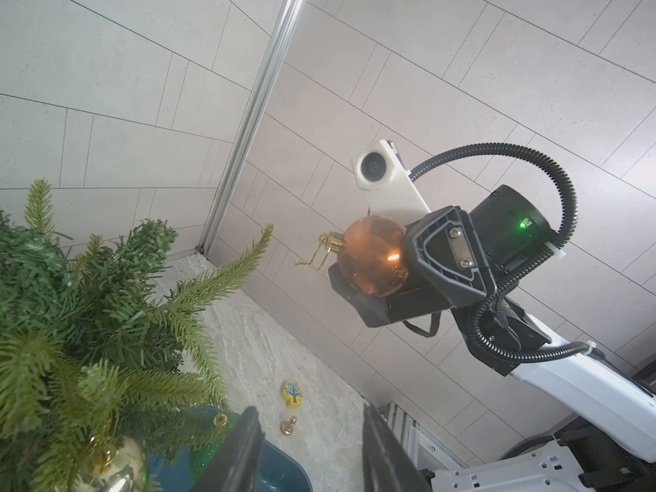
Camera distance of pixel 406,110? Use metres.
0.626
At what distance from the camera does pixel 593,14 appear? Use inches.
20.3
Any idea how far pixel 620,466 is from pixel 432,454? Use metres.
0.449
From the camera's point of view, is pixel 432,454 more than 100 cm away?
no
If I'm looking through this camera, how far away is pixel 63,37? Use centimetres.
36.2
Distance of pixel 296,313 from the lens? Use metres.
0.808
